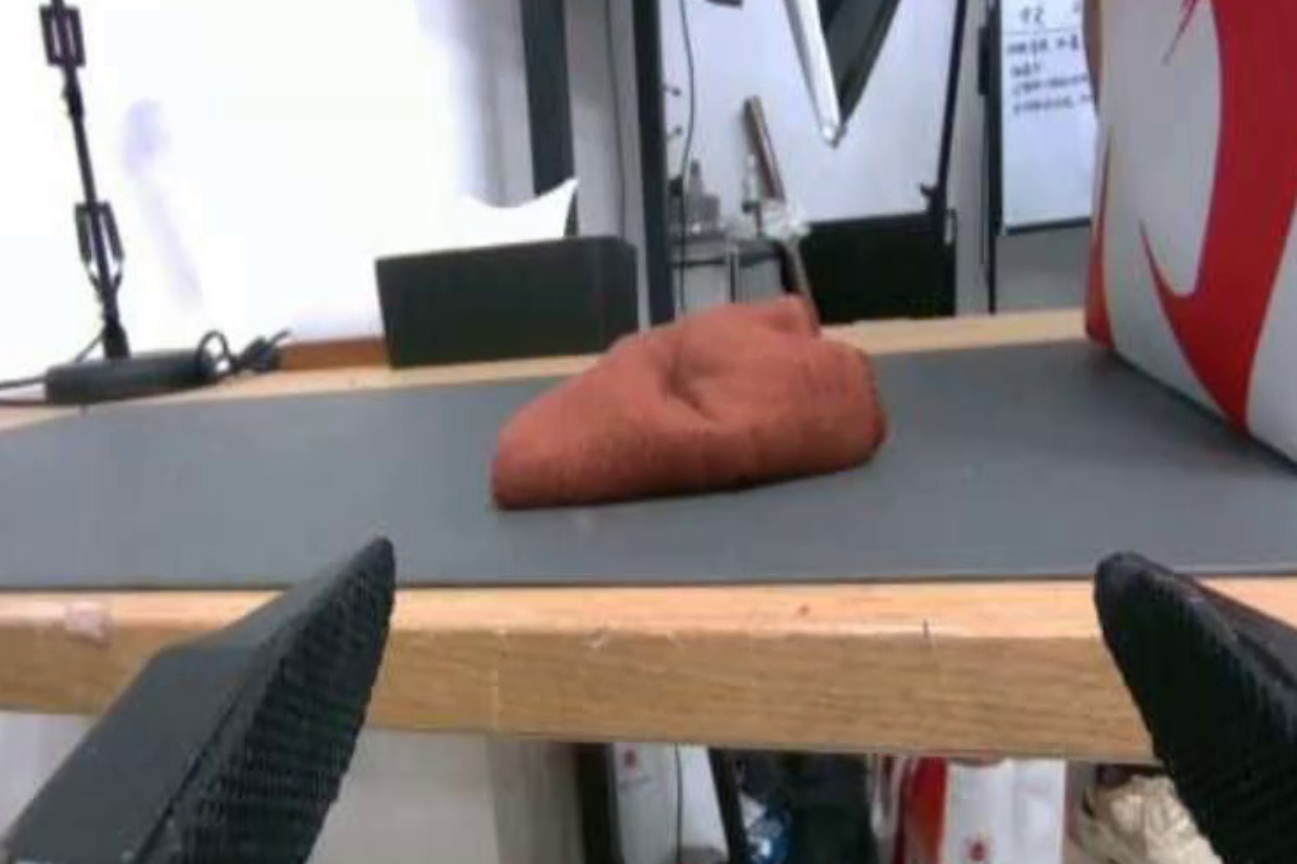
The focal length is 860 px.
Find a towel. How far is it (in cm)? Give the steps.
Pixel: (694, 407)
Edge pixels: (667, 324), (695, 493)
Size in the image = √((695 - 667)² + (493 - 324)²) = 171 px
Physical size ≈ 6.6 cm
Depth = focal length × physical size / size in the image = 860 × 6.6 / 171 = 33.2 cm
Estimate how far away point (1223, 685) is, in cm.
9.7
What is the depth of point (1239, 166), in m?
0.29
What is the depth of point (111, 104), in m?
0.96
